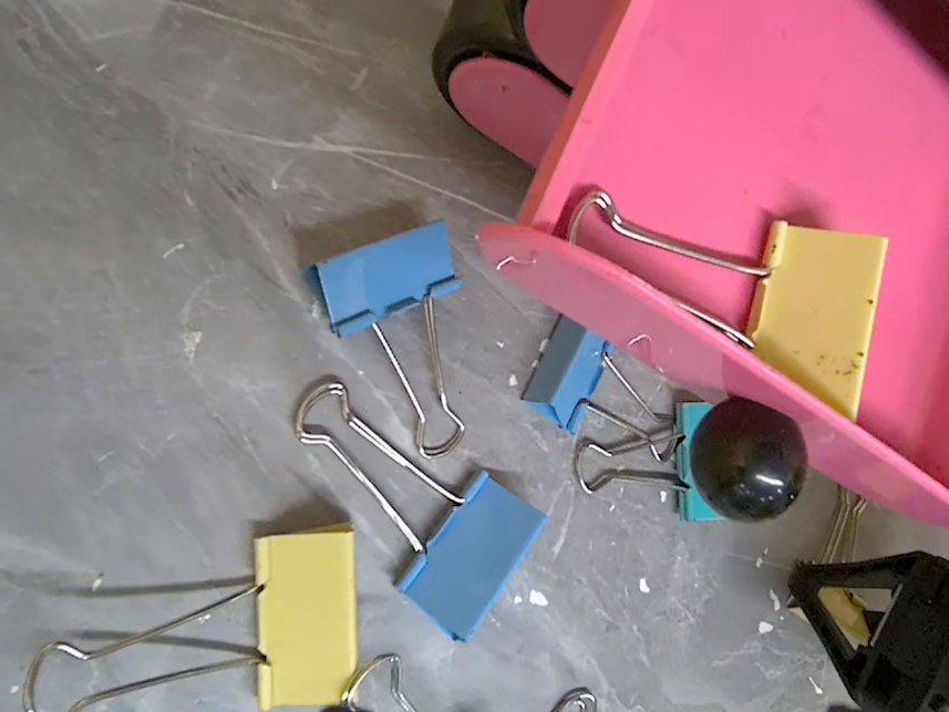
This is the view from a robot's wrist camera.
Q: Before I do anything, I need to know how wide the black knob at (745,444) is.
A: 2.9 centimeters, roughly.
Q: distance from camera to the black knob at (745,444)?
A: Somewhere near 18.7 centimeters.
